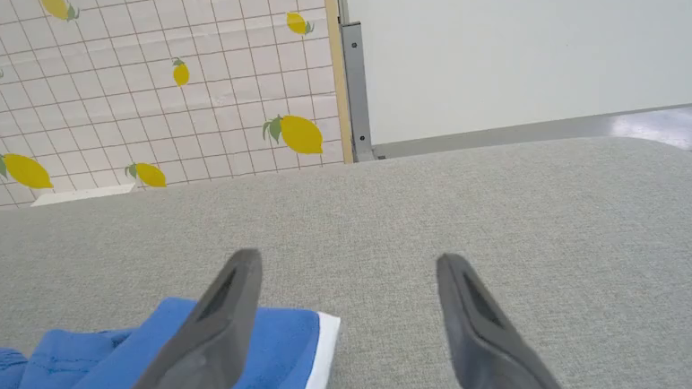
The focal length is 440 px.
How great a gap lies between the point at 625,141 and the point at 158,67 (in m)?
0.755

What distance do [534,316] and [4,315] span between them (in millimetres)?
317

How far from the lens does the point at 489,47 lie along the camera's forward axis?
1.022 m

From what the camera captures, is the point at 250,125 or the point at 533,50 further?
the point at 533,50

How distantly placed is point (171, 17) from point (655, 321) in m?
0.822

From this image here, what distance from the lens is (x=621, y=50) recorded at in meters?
1.046

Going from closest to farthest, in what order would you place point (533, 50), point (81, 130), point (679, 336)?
point (679, 336) → point (81, 130) → point (533, 50)

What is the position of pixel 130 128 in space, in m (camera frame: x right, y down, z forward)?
(-0.429, -0.131, 0.879)

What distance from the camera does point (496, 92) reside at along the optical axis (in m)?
1.077

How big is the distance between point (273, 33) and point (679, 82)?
98.0 centimetres

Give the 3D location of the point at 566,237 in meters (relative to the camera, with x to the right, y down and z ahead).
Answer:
(0.142, 0.028, 0.286)

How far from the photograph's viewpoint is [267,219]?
33.8 cm

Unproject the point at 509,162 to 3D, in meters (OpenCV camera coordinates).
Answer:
(0.143, -0.027, 0.393)

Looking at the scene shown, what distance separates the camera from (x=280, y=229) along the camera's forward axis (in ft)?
1.058

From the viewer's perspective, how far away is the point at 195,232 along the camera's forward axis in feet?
1.087

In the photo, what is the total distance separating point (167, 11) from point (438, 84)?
599mm

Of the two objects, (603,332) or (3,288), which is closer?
(603,332)

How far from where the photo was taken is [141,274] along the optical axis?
290mm

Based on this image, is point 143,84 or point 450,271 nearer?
point 450,271

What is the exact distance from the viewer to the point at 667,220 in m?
0.294

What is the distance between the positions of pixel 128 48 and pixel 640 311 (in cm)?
86.1

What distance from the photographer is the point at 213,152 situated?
36.12 inches

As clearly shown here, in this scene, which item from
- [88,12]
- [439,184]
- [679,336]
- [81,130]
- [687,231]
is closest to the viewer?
[679,336]
